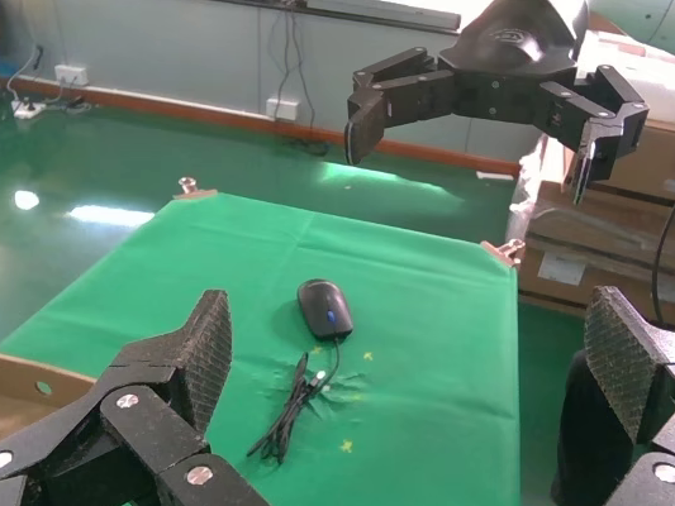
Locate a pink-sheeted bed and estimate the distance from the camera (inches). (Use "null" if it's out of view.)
null
